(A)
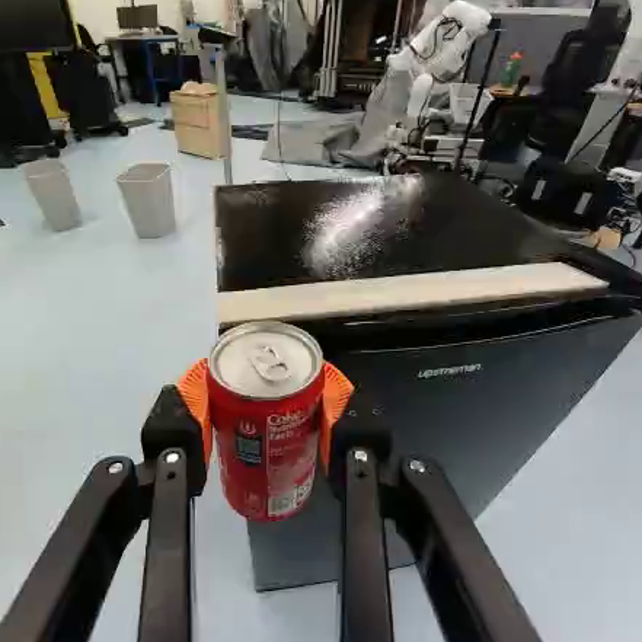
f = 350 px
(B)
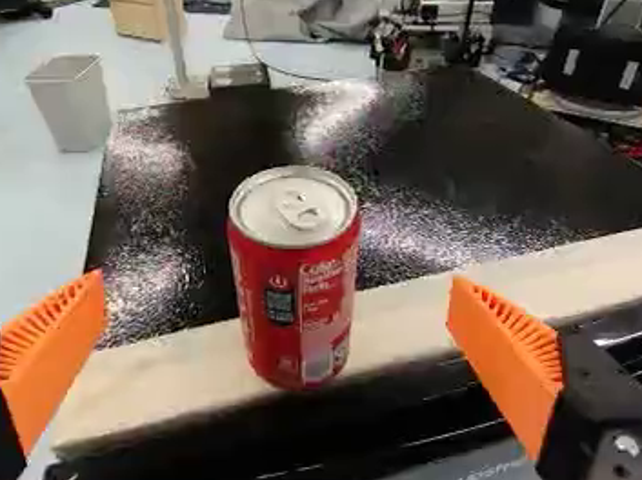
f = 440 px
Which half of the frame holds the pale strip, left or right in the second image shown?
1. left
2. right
1

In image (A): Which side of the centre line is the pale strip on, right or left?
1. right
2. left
1

